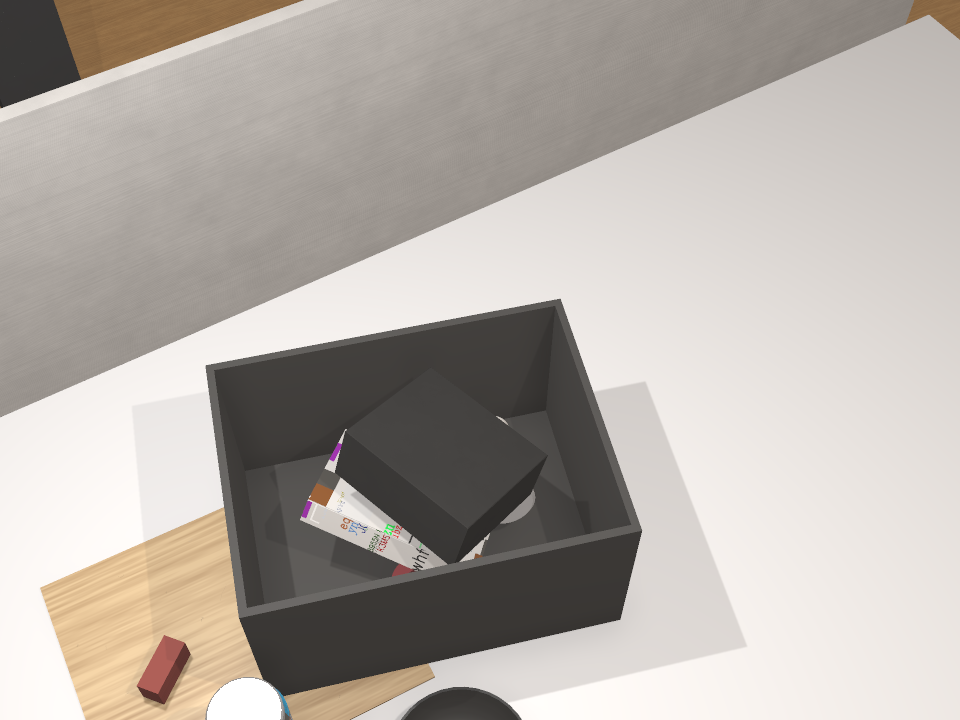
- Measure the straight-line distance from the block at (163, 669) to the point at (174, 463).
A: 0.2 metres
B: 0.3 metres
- B: 0.3 metres
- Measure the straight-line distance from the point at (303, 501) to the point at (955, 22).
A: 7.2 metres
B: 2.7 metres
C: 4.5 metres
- B: 2.7 metres
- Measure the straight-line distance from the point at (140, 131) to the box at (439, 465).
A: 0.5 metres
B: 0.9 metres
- A: 0.5 metres
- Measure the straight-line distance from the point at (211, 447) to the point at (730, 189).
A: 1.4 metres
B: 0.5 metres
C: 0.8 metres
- C: 0.8 metres
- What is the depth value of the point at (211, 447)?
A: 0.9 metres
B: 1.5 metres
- B: 1.5 metres
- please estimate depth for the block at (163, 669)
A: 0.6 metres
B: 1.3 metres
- B: 1.3 metres
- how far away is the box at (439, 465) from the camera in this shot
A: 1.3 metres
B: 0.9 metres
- A: 1.3 metres
